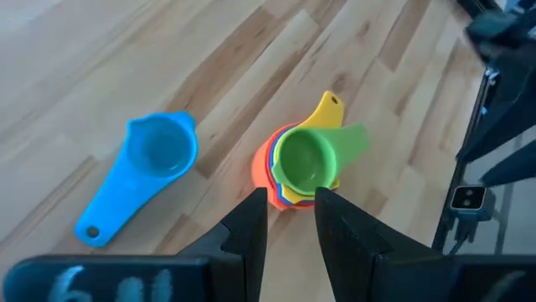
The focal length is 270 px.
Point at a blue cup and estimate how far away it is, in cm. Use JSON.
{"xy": [157, 155], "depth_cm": 26.7}
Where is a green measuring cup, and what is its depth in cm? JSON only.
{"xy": [316, 150], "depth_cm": 28.6}
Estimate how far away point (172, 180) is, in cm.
24.6
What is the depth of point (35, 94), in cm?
24.2
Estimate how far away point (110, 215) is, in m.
0.23
